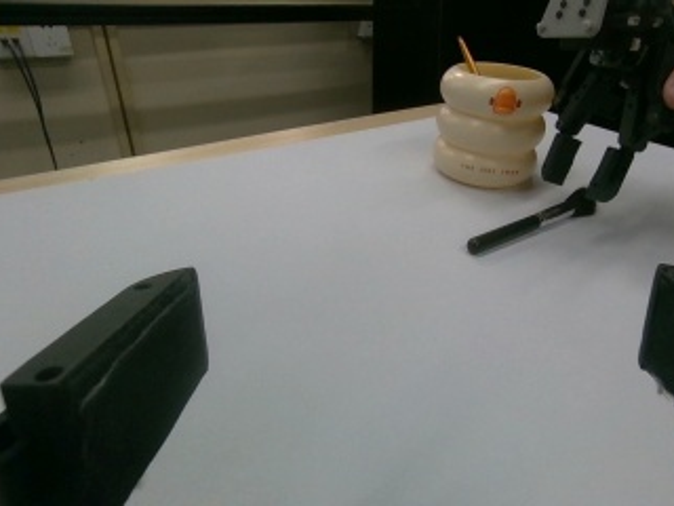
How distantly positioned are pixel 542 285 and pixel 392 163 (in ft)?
0.735

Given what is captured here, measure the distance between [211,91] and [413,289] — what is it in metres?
1.455

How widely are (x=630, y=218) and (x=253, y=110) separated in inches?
58.33

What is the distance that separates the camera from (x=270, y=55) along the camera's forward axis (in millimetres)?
1613

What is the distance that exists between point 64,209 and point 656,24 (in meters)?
0.444

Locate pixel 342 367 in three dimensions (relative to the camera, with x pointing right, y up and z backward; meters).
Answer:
(0.003, -0.058, -0.233)

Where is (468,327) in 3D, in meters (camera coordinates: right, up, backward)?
(0.076, -0.043, -0.258)

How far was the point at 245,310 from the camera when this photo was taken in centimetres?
27.0

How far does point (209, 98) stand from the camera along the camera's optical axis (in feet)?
5.112

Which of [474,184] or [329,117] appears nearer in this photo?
[474,184]

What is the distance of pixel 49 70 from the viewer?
1.268 metres

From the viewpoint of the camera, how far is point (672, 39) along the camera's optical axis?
27.8 centimetres

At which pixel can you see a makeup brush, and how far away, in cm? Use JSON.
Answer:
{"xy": [527, 226], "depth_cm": 34.3}

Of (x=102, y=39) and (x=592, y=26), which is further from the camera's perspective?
(x=102, y=39)

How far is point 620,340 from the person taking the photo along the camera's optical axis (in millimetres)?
249

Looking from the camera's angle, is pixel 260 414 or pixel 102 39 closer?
pixel 260 414

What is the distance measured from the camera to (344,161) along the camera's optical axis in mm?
470

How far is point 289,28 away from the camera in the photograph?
1608mm

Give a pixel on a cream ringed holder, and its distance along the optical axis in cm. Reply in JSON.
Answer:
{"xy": [491, 127], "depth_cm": 38.8}
